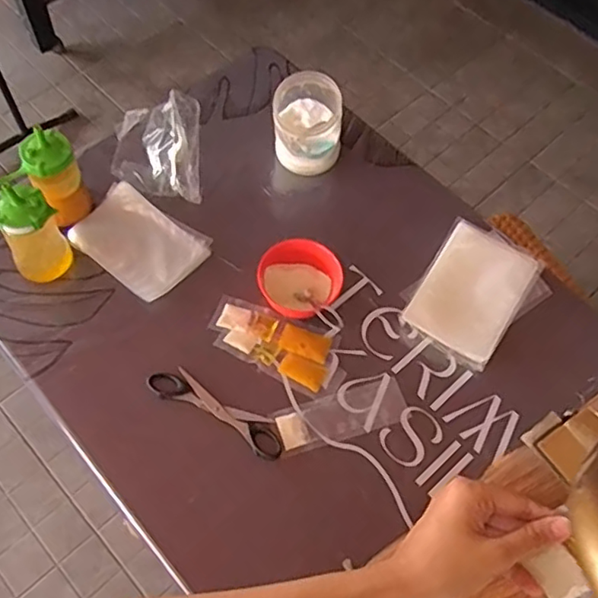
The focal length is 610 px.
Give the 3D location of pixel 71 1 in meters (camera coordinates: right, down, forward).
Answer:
(-0.755, -0.977, 2.005)

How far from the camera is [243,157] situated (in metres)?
0.878

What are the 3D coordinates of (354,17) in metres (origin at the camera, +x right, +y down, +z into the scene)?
(0.181, -0.933, 2.077)

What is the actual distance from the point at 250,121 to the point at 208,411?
18.01 inches

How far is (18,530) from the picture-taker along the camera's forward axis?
1262mm

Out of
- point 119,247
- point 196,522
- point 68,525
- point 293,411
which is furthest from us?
point 68,525

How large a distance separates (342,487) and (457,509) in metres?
0.305

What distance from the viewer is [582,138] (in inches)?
75.72

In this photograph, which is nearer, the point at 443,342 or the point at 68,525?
the point at 443,342

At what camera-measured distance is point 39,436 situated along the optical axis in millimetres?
1343

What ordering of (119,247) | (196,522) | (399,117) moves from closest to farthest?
1. (196,522)
2. (119,247)
3. (399,117)

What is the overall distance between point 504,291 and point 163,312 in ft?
1.395

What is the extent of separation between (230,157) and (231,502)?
48.1 cm

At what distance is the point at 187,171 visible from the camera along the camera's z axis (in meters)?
0.838

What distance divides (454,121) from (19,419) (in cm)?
150.4

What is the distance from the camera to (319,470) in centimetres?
67.0

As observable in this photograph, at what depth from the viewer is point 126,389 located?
690 millimetres

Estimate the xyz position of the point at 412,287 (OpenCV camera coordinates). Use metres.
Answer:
(0.140, -0.013, 0.762)

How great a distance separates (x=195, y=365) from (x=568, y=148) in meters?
1.603

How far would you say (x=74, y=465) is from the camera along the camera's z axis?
1322mm

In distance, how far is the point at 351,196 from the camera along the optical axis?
0.879m

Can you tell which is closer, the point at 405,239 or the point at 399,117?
the point at 405,239
